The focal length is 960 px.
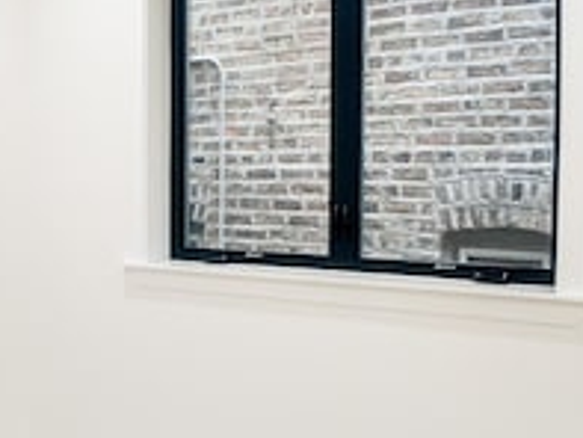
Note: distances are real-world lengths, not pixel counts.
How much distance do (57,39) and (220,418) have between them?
1.86 metres

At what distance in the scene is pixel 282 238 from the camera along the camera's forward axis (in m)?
3.99

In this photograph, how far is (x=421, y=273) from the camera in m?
3.60

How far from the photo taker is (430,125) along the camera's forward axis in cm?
359

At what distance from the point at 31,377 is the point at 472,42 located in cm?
249

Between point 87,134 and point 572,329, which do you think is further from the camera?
point 87,134

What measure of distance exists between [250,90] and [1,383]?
179cm

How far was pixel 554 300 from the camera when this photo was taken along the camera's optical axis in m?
3.15

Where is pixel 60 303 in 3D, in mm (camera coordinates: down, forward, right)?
(391, 4367, -1075)

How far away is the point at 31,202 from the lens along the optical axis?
14.6 ft

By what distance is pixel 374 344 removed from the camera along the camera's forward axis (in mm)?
3510

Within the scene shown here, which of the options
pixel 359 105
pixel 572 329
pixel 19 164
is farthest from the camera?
pixel 19 164

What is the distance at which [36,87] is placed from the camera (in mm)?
4422

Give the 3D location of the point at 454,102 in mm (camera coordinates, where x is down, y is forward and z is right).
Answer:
(-411, 3546, 563)

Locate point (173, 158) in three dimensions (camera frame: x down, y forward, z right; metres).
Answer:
(-0.27, 4.24, -0.53)

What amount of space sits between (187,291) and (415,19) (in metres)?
1.39

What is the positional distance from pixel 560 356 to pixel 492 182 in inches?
26.2

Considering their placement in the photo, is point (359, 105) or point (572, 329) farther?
point (359, 105)

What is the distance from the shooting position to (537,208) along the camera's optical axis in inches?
134

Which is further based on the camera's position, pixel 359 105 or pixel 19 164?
pixel 19 164

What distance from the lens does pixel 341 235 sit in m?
3.78

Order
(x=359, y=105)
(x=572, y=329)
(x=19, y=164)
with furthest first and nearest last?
(x=19, y=164)
(x=359, y=105)
(x=572, y=329)

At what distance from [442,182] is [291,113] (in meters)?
0.72
